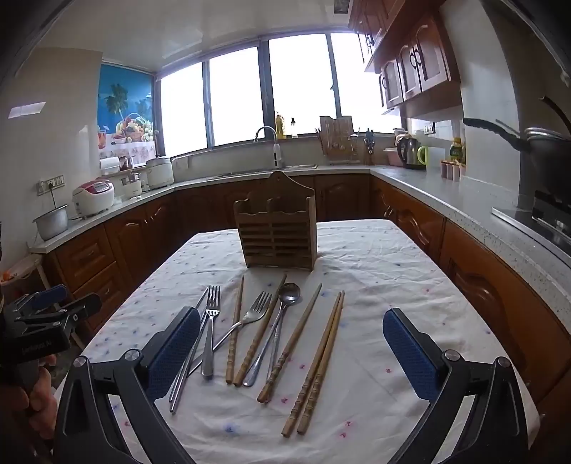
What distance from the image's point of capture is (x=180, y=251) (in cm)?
56.6

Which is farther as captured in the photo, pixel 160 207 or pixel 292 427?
pixel 160 207

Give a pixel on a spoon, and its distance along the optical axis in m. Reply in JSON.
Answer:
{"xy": [289, 294], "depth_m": 0.328}

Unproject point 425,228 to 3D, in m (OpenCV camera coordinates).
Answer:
(0.405, -0.048, 0.564)

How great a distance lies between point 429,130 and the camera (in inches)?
50.09

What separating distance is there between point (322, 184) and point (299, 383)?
1283 millimetres

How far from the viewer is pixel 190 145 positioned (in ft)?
6.729

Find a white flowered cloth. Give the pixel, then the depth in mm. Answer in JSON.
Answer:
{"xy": [393, 268], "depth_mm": 385}

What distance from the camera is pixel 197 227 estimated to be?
161.1 centimetres

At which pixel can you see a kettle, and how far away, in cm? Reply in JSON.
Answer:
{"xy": [409, 148], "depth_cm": 125.4}

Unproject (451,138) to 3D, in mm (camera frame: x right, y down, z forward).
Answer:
(1040, -685, 1002)

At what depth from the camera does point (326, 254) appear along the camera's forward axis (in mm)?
467

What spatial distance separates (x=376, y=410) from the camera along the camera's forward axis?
155 millimetres

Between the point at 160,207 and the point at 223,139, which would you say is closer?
the point at 160,207

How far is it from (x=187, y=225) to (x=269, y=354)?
1608 millimetres

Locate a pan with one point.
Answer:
[518,139]

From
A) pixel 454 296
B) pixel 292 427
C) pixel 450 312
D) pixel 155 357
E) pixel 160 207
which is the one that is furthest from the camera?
pixel 160 207

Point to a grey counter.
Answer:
[410,175]

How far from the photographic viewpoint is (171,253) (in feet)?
4.915

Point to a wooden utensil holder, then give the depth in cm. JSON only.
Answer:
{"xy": [277, 232], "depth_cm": 40.6}

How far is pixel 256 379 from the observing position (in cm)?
21.0

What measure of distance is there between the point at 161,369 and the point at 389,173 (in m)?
1.155

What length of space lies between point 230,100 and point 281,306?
88.48 inches
